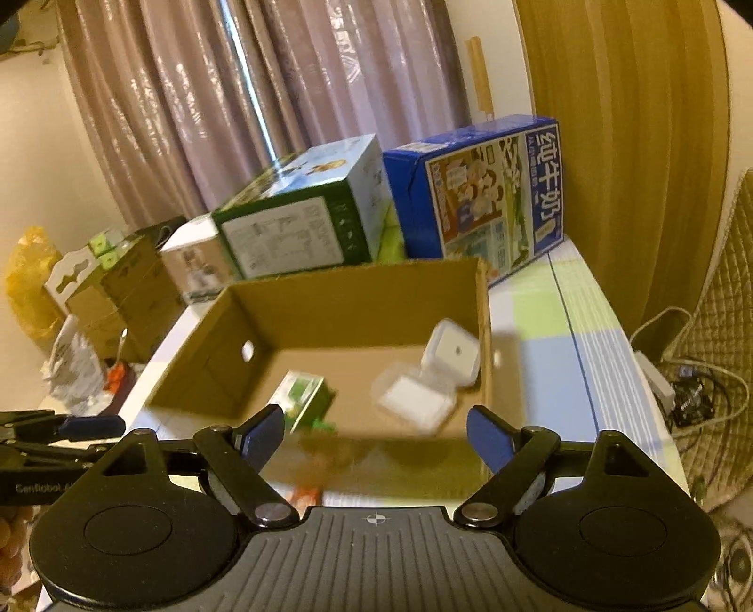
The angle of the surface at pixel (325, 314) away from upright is 0 deg.
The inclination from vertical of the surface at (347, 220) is 1 deg.
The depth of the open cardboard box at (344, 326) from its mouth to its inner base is 12.9 cm.
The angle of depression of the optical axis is 37 deg.
